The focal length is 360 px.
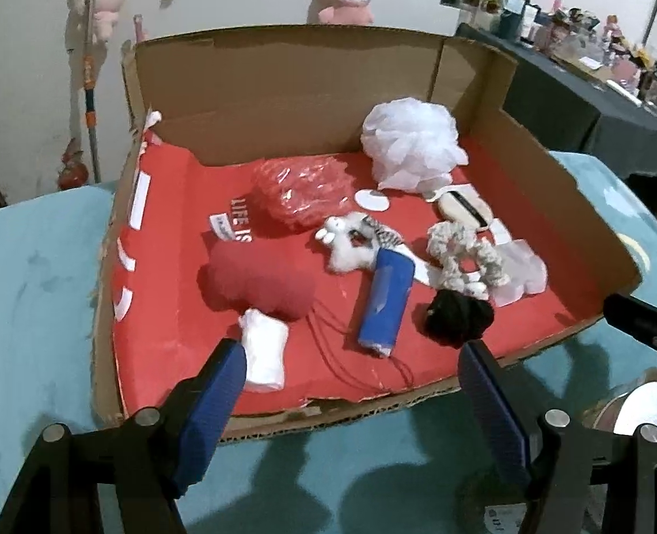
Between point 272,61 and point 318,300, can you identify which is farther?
point 272,61

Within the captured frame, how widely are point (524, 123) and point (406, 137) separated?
77.5 centimetres

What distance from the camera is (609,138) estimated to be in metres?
0.626

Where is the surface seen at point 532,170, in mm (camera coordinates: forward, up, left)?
(295, 93, -197)

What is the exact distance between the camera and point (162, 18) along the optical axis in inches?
30.23

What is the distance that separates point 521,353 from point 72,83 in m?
1.288

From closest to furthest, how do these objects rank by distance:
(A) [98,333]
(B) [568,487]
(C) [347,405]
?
(B) [568,487] < (A) [98,333] < (C) [347,405]

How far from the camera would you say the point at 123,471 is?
5.5 centimetres

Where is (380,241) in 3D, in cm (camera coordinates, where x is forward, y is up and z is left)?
(26.1, 1.9, -3.8)

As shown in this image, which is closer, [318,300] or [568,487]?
[568,487]

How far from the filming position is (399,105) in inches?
11.37

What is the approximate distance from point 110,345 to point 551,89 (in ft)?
3.251

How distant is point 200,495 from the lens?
157mm

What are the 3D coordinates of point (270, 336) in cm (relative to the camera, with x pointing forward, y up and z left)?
(20.2, -4.0, 3.3)

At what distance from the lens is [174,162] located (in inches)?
11.24

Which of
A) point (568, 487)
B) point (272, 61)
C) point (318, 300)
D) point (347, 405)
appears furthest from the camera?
point (272, 61)

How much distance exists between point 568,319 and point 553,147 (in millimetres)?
716

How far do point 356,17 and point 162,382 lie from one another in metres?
1.043

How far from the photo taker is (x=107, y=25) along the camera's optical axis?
65.3 centimetres

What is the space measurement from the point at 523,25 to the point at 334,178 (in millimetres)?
1160

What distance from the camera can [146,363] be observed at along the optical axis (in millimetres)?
176

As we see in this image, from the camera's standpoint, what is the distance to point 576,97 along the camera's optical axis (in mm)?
620

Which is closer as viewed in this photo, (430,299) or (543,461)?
(543,461)
